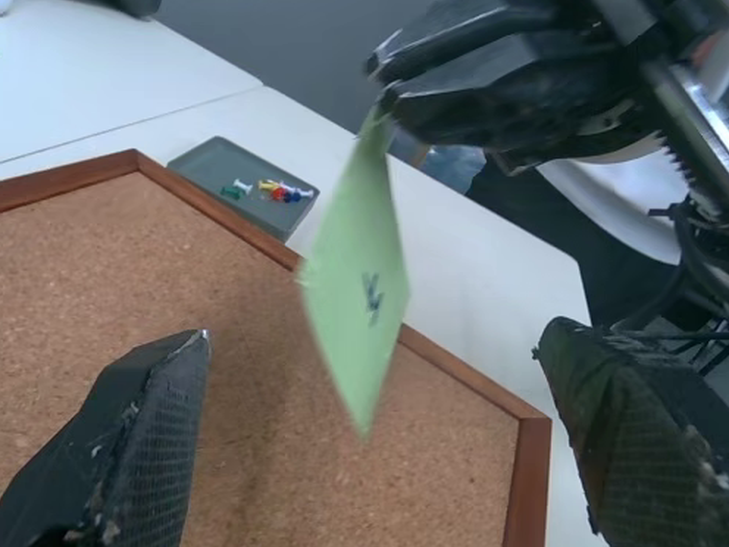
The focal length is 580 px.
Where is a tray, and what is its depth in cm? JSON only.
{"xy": [210, 165], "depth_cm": 40.9}
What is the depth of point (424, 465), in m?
0.251
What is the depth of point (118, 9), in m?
0.626
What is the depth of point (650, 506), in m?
0.070
